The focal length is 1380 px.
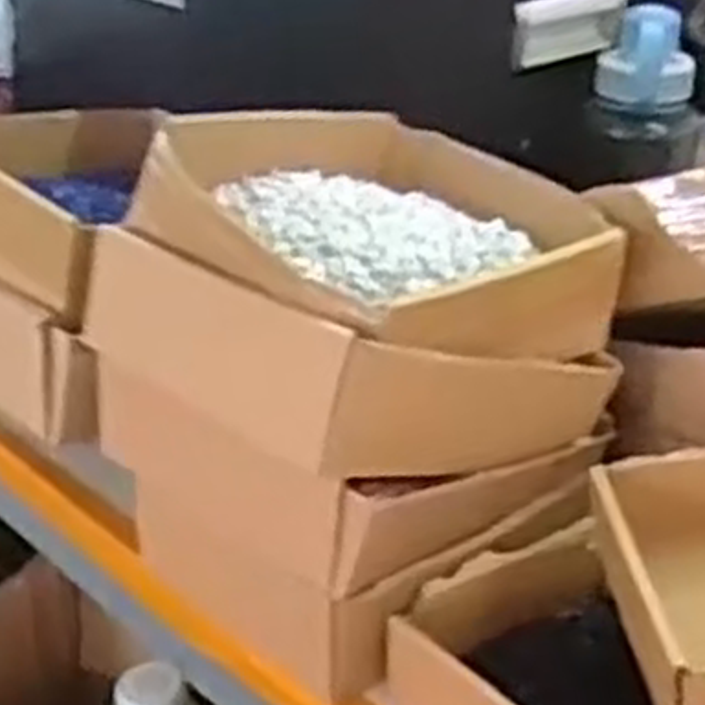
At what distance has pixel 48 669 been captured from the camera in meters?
1.271

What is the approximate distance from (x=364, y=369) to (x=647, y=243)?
20.8 cm

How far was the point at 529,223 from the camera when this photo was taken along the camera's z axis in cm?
77.8

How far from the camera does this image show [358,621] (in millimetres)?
675

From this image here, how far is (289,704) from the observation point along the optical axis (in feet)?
2.347

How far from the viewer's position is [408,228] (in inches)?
28.78

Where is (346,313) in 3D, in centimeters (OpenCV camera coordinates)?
(-0.3, -1.7, 62.0)

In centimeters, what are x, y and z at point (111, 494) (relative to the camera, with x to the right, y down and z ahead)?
(-14.0, 8.3, 79.3)

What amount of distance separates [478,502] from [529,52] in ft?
1.123

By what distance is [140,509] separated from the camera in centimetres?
77.6

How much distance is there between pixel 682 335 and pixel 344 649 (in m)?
0.243

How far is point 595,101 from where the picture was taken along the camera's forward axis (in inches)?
37.07

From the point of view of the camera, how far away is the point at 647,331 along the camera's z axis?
0.746 metres

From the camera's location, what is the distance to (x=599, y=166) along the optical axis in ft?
3.155

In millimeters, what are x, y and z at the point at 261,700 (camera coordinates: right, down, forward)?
(-49, 189, 739)

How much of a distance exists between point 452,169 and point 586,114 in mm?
186
